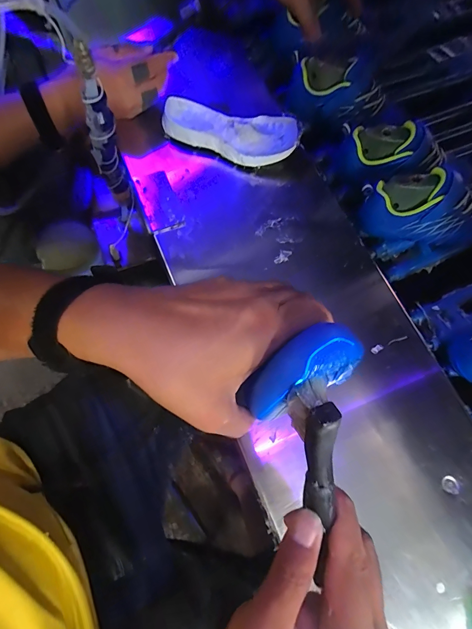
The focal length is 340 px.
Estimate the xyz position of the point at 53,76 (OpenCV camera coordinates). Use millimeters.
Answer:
(-220, -287, 412)

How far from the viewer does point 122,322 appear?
0.639 ft

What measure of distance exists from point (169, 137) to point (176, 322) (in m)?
0.369

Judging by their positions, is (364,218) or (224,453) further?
(224,453)

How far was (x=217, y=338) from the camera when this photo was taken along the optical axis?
192 mm

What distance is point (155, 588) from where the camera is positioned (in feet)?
1.230

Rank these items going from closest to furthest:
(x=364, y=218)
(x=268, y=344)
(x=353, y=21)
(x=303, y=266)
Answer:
(x=268, y=344), (x=303, y=266), (x=364, y=218), (x=353, y=21)

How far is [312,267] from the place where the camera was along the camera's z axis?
0.416 m

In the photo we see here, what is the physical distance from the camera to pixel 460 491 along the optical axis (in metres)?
0.335

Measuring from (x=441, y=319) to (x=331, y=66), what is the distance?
37.3 cm

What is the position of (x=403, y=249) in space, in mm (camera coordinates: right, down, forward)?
(231, -90, 470)

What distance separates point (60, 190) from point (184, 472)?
2.674 ft

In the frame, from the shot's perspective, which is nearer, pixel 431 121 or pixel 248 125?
pixel 248 125

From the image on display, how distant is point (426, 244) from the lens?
17.91 inches

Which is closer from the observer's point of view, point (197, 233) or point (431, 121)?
point (197, 233)

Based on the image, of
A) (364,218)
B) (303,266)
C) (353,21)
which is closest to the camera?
(303,266)

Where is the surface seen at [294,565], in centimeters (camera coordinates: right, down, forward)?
(3.1, 13.3, 17.8)

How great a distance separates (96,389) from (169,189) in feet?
0.926

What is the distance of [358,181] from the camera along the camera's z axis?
0.476 meters

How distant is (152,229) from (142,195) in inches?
1.94

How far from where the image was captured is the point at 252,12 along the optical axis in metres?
0.596

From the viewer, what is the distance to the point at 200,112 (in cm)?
47.2

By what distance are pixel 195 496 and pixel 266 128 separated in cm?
91.5
